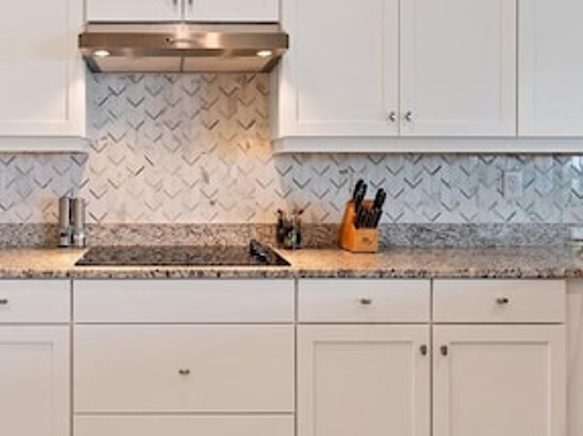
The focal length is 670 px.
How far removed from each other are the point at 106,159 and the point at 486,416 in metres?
1.76

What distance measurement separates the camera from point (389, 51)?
266 cm

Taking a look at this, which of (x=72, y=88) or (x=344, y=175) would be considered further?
(x=344, y=175)

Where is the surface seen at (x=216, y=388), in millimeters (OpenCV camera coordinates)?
(-264, 581, 2335)

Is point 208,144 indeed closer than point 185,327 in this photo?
No

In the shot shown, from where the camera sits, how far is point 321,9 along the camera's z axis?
2610 mm

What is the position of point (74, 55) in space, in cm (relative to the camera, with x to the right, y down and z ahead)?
(-83, -63, 246)

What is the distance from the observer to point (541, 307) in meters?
2.52

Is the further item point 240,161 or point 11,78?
point 240,161

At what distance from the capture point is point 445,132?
8.97 feet

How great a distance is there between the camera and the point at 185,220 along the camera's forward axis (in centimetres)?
293

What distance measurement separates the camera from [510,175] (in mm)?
3154

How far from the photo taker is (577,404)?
8.49 feet

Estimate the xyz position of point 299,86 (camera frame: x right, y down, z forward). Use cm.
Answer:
(3, -51, 262)

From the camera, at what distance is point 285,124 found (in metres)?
2.64

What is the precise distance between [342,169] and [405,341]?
0.88 metres

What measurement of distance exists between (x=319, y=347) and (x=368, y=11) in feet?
4.21

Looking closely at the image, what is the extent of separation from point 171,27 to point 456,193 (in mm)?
1455

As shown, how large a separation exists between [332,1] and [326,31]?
119mm

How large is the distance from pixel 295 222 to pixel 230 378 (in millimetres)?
809

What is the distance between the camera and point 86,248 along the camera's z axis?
9.16 ft
